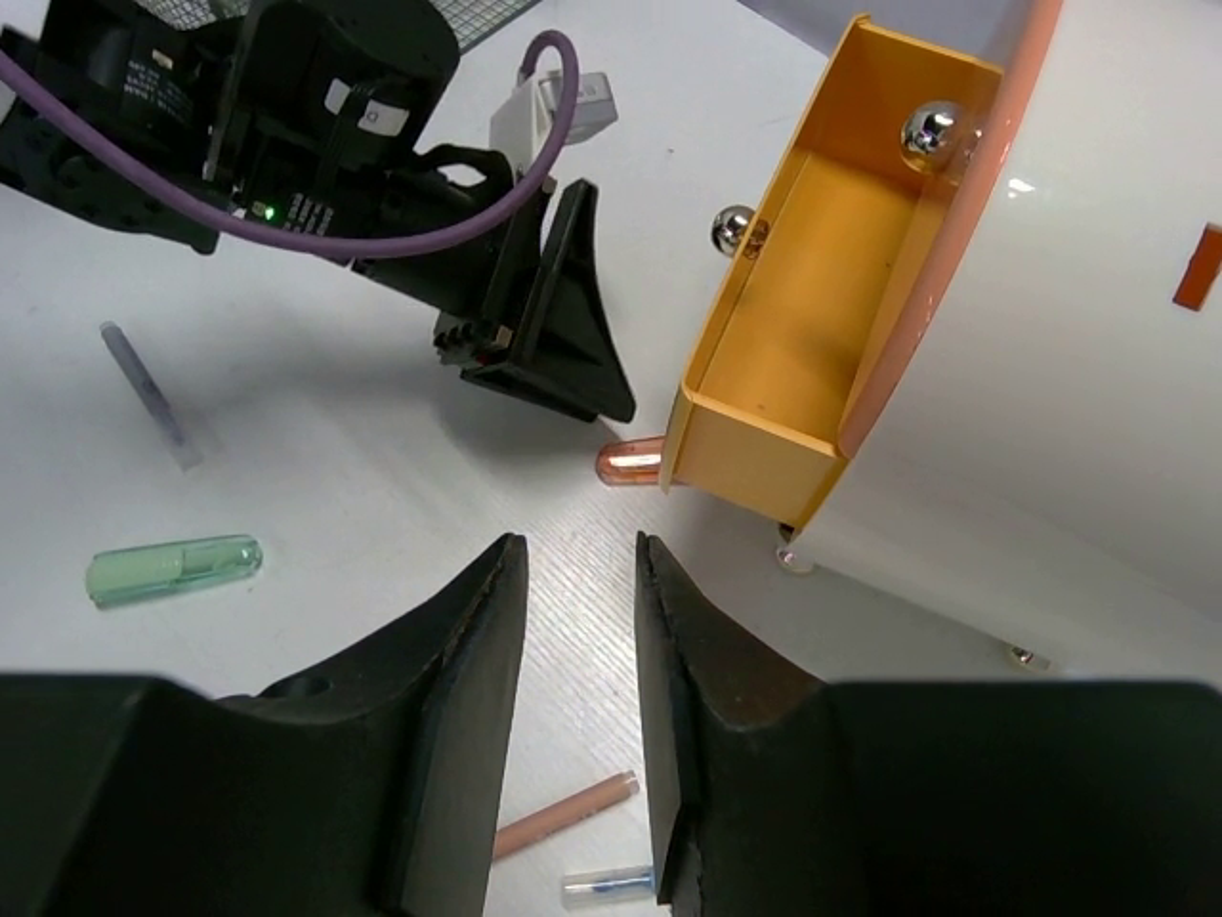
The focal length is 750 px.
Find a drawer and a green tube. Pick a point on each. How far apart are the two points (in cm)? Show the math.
Drawer: pixel (846, 224), depth ≈ 36.5 cm
Green tube: pixel (134, 574), depth ≈ 38.5 cm
Offset in the image plane ≈ 40.3 cm
Depth offset = 38.5 - 36.5 = 2.0 cm
Total distance = sqrt(offset in the image plane^2 + depth offset^2) = sqrt(40.3^2 + 2.0^2) = 40.3 cm
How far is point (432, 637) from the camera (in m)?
0.09
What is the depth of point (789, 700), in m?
0.07
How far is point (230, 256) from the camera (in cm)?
49.1
